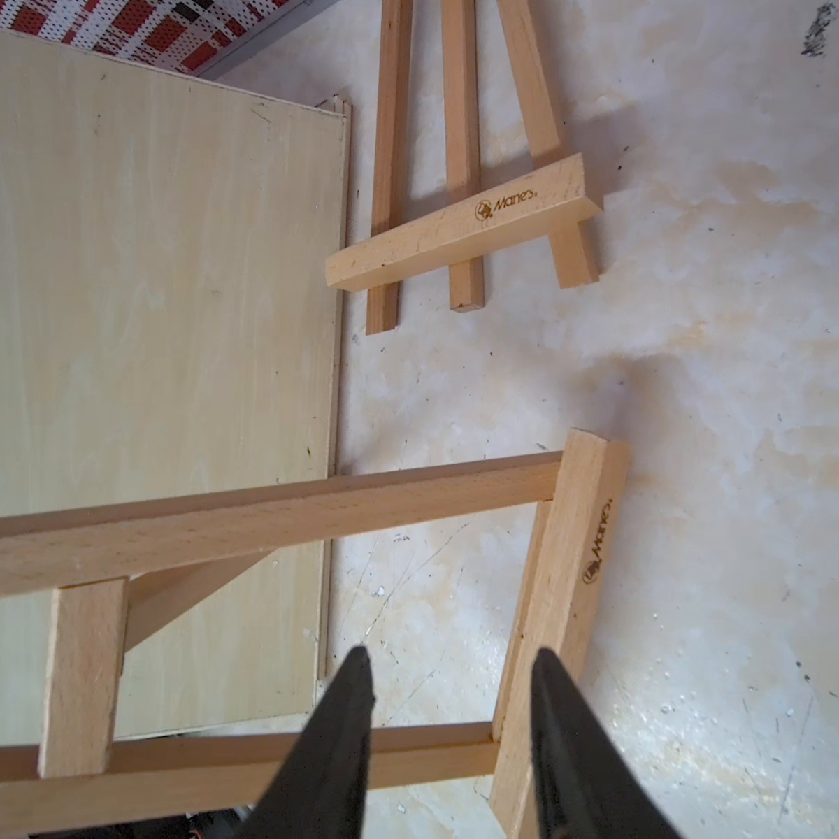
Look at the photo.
Moving straight along its axis, the tool tip reaches the level of the pale wooden board located at (88, 222) after 272 mm.
The distance from the fingertips to the easel located at (83, 779) is 141 mm.
For pointing at the pale wooden board located at (88, 222), the required shift in the wrist image is up.
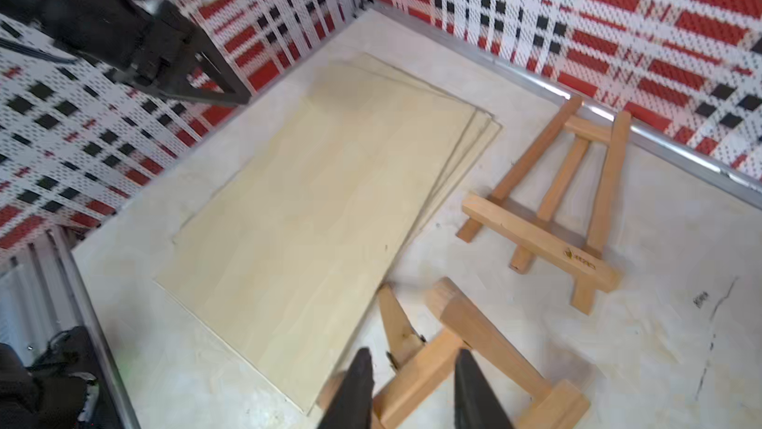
Moving straight along its axis, the tool tip reaches the level of the easel located at (425, 362) after 57 mm.
The distance from the fingertips to the pale wooden board located at (286, 251) is 392 mm.
